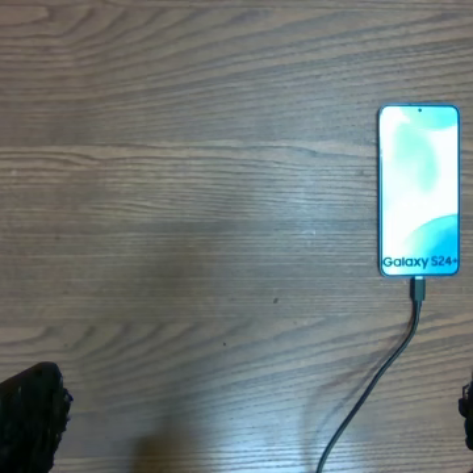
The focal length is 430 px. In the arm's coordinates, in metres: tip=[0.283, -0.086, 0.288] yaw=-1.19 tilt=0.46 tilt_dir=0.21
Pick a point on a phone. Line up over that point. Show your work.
Phone: at (419, 191)
Going straight down, the gripper lands at: (245, 271)
Offset right in the picture ≈ 0.160 m
Offset up in the picture ≈ 0.075 m
Picture right, in the arm's axes = (cos(yaw), sin(yaw)) = (cos(-1.19), sin(-1.19)) = (0.372, -0.928)
Picture up, in the arm's axes = (-sin(yaw), cos(yaw)) = (0.928, 0.372)
Move = offset right × picture right + offset up × picture up = 0.160 × (0.372, -0.928) + 0.075 × (0.928, 0.372) = (0.129, -0.121) m
Goal = tip + move = (0.283, -0.086) + (0.129, -0.121) = (0.412, -0.207) m
Length of the move = √(0.129² + (-0.121)²) = 0.177 m
Lined up to begin with (within 0.02 m)? 0.177 ≥ 0.02, so no
